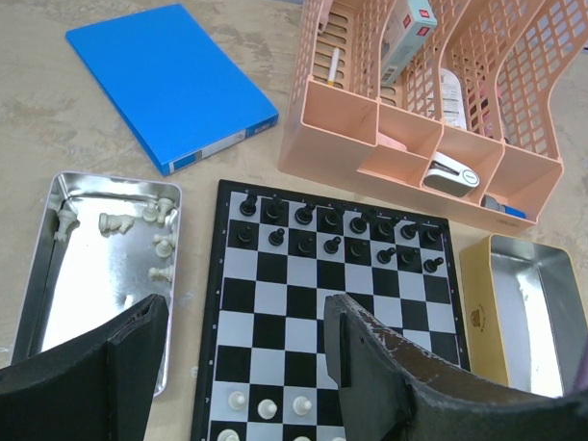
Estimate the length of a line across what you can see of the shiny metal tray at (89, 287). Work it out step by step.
Real size ≈ 12.2 cm
Edge pixels: (32, 262), (172, 291)
Size in pixels = √((172 - 32)² + (291 - 262)²) = 143 px
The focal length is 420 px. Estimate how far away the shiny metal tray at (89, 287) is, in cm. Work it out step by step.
Depth = focal length · real size / size in pixels = 420 · 12.2 / 143 = 35.8 cm
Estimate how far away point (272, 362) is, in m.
0.38
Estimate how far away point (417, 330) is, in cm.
42.9
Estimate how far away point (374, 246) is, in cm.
45.7
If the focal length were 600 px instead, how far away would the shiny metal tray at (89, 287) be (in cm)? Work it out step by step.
Depth = focal length · real size / size in pixels = 600 · 12.2 / 143 = 51.2 cm
